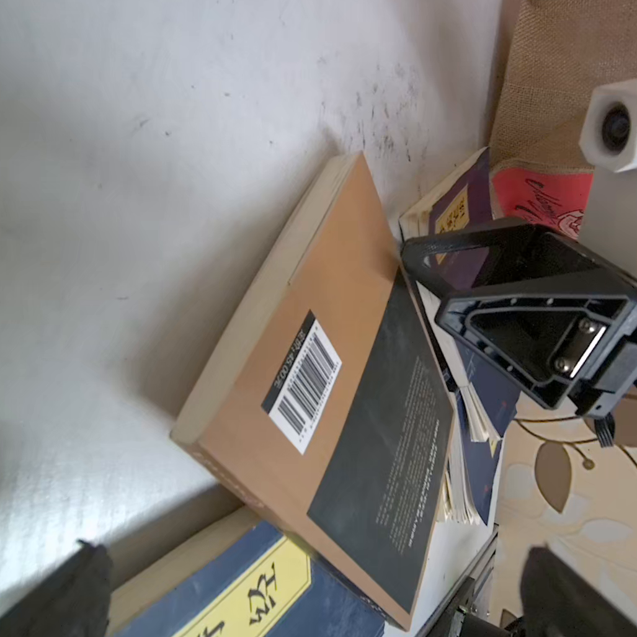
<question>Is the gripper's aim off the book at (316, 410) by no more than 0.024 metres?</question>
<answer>yes</answer>
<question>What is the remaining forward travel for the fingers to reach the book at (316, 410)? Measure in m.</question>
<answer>0.070 metres</answer>
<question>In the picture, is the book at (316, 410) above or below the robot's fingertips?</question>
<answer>above</answer>
